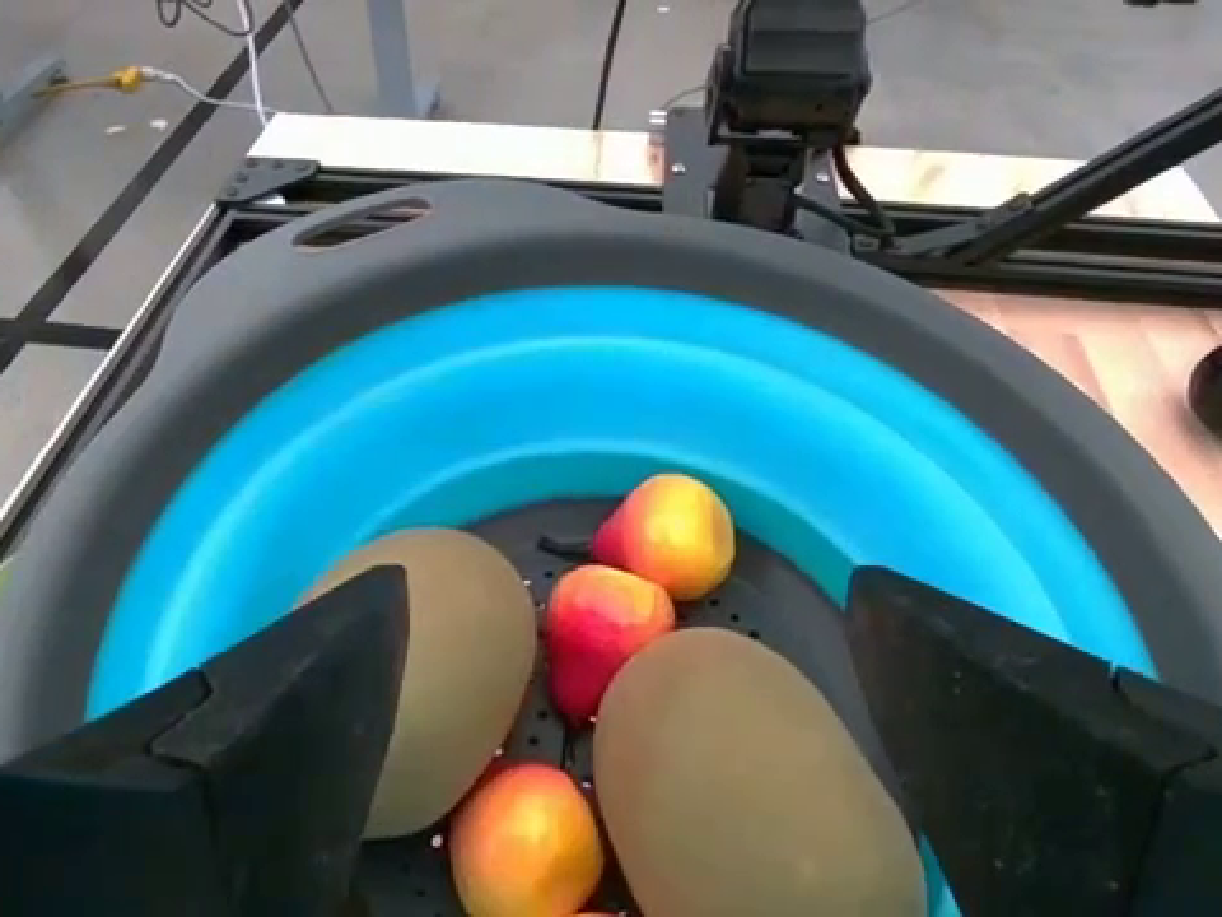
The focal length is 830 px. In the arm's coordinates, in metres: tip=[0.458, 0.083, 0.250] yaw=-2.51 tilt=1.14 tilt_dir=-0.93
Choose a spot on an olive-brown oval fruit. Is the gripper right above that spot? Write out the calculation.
Olive-brown oval fruit: at (752, 818)
Where the gripper would land: (620, 788)
Offset right in the image ≈ 0.022 m
Offset up in the image ≈ -0.007 m
Image right, in the arm's axes = (cos(yaw), sin(yaw)) = (cos(-2.51), sin(-2.51)) = (-0.807, -0.590)
Image up, in the arm's axes = (-sin(yaw), cos(yaw)) = (0.590, -0.807)
Move = offset right * image right + offset up * image up = 0.022 * (-0.807, -0.590) + (-0.007) * (0.590, -0.807) = (-0.022, -0.007) m
Target = tip + move = (0.458, 0.083) + (-0.022, -0.007) = (0.436, 0.076) m
Distance to move = sqrt((-0.022)^2 + (-0.007)^2) = 0.023 m
Lined up (within 0.02 m)? 0.023 >= 0.02, so no
